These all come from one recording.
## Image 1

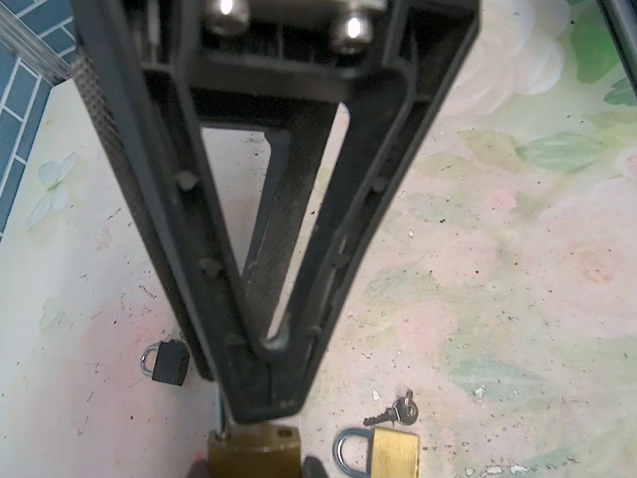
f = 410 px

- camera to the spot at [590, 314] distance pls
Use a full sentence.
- The estimated depth of the spot at [590, 314] from the camera is 27.2 centimetres.
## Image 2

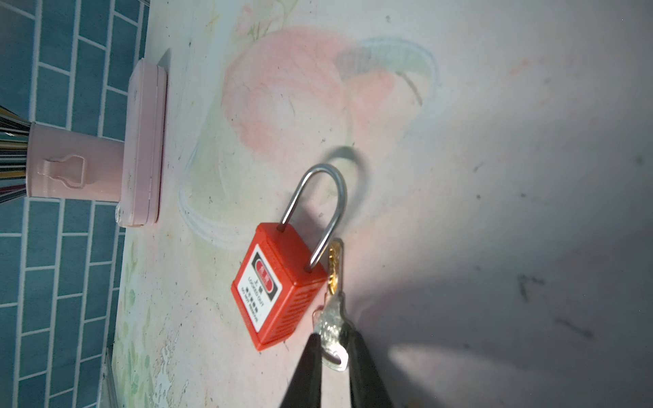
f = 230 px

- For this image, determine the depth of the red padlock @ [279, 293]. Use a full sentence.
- From where the picture was taken, the red padlock @ [279, 293] is about 10.2 centimetres away.
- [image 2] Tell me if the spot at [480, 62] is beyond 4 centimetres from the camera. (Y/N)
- Y
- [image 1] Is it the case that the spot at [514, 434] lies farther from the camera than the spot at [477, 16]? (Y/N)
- Y
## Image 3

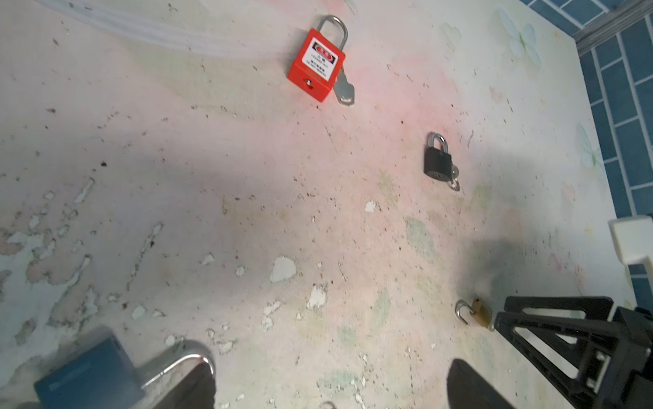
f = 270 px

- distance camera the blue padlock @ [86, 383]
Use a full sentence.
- The blue padlock @ [86, 383] sits 14.1 centimetres from the camera.
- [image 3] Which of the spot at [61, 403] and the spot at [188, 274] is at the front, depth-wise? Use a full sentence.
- Of the spot at [61, 403] and the spot at [188, 274], the one in front from the camera's view is the spot at [61, 403].
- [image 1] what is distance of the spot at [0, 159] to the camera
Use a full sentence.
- The estimated depth of the spot at [0, 159] from the camera is 57.2 centimetres.
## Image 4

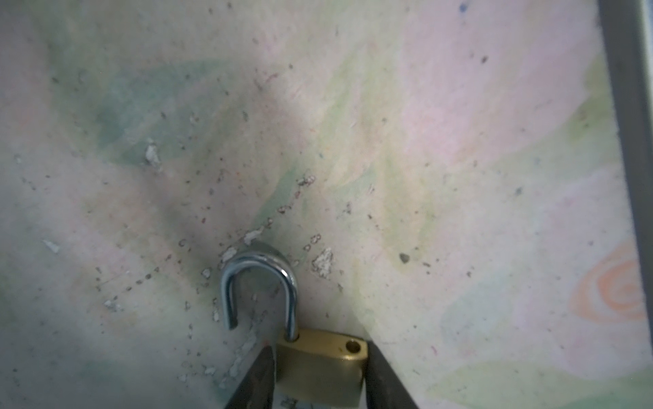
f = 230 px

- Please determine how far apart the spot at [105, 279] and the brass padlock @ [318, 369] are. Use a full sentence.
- Between the spot at [105, 279] and the brass padlock @ [318, 369], the distance is 9.4 centimetres.
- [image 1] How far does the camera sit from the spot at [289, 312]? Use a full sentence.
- The depth of the spot at [289, 312] is 8.4 centimetres.
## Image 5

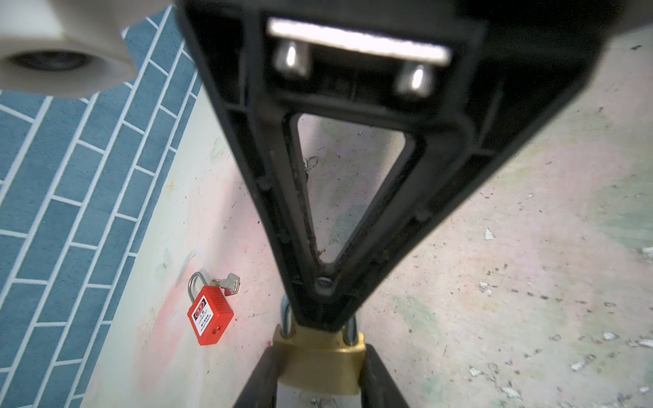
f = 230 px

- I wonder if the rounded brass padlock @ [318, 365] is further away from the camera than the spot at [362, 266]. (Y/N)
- Y
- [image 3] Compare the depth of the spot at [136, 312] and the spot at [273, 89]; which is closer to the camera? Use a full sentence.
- Comparing how far the spot at [136, 312] and the spot at [273, 89] are from the camera, the nearer is the spot at [136, 312].
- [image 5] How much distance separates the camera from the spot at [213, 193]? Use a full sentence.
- The distance between the camera and the spot at [213, 193] comes out to 34.6 centimetres.
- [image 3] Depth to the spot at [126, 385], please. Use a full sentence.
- The camera sees the spot at [126, 385] at a depth of 14.7 centimetres.
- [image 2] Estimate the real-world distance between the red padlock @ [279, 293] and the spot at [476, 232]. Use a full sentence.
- The vector from the red padlock @ [279, 293] to the spot at [476, 232] has a length of 8.0 centimetres.
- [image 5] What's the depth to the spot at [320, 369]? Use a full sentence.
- The range from the camera to the spot at [320, 369] is 8.7 centimetres.
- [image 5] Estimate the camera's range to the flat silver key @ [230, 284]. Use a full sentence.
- The depth of the flat silver key @ [230, 284] is 26.6 centimetres.
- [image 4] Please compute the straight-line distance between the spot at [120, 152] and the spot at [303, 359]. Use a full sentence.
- The vector from the spot at [120, 152] to the spot at [303, 359] has a length of 9.3 centimetres.
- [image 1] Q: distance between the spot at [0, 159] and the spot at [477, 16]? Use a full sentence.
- From the spot at [0, 159] to the spot at [477, 16] it is 72.7 centimetres.
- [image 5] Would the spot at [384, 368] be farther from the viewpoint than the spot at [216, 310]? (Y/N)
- N
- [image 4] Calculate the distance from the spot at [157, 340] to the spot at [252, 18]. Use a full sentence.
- From the spot at [157, 340] to the spot at [252, 18] it is 12.3 centimetres.
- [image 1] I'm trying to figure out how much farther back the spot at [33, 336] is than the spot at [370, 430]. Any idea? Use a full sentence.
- With the spot at [370, 430] set to zero depth, the spot at [33, 336] sits at 14.4 centimetres.
